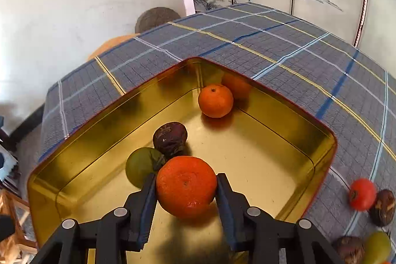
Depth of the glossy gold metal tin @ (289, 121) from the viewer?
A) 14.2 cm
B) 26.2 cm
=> A
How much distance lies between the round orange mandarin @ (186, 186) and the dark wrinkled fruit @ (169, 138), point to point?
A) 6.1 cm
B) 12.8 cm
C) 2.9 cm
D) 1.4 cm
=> A
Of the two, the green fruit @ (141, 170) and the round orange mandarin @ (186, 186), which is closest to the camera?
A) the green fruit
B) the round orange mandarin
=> B
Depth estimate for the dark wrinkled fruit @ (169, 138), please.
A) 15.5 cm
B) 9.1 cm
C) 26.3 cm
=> A
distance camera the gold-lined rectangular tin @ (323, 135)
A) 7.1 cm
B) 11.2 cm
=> B
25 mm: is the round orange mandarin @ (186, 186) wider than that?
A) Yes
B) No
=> A
